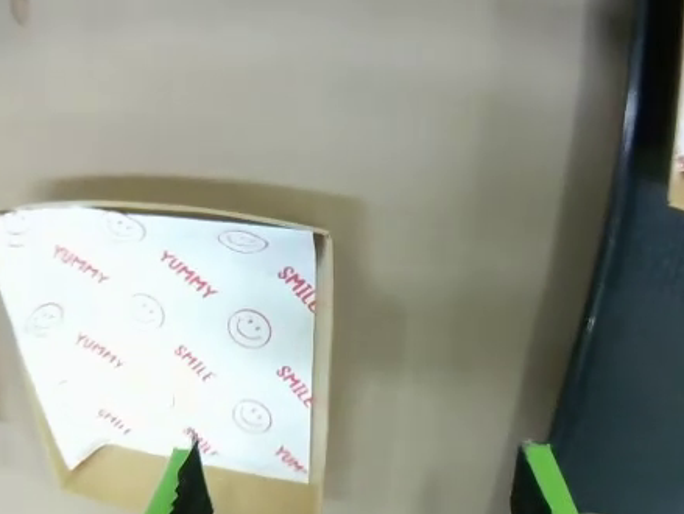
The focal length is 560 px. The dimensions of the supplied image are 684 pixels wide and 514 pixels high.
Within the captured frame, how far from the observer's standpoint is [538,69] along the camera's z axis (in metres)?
0.173

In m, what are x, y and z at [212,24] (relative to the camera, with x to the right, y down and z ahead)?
(-0.045, -0.082, 0.184)

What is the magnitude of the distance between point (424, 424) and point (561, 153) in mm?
121

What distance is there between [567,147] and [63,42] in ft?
0.629

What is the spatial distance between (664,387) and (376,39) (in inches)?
6.71

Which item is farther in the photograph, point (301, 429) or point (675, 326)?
point (301, 429)

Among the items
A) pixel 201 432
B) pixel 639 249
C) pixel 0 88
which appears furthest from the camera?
pixel 201 432

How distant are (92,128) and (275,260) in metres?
0.090

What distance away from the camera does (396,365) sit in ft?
0.712

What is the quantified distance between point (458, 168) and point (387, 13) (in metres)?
0.058

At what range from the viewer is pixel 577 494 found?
0.221m

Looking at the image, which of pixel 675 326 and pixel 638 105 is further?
pixel 675 326

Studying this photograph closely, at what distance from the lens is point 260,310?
0.218 meters

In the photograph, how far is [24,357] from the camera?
0.211m

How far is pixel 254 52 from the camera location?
186mm

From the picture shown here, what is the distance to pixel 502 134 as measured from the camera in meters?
0.182

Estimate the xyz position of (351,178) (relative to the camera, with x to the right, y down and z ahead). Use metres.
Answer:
(0.003, -0.027, 0.196)

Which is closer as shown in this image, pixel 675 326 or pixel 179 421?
pixel 675 326

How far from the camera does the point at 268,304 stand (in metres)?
0.217

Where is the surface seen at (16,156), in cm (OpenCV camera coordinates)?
(-13.9, -4.6, 21.3)

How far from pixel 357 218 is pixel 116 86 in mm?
105

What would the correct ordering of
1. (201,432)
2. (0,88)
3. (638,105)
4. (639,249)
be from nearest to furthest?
(638,105) → (639,249) → (0,88) → (201,432)

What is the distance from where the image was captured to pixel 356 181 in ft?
0.642
